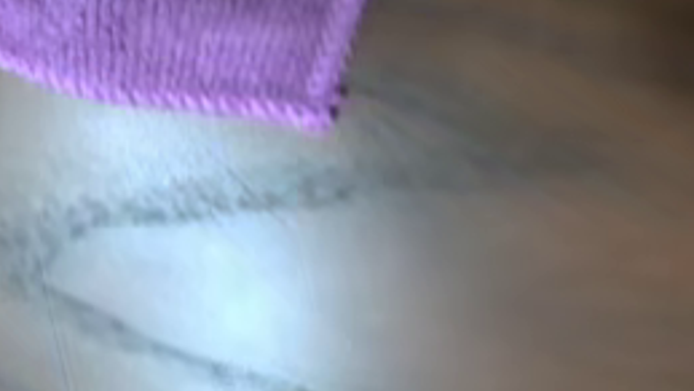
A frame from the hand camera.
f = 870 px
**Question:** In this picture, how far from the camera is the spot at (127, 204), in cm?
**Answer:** 15.9

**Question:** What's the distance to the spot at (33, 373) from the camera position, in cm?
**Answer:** 17.7

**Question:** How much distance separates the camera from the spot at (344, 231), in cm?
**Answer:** 15.4

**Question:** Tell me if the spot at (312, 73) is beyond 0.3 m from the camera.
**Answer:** No.

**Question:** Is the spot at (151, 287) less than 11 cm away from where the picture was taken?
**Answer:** No.

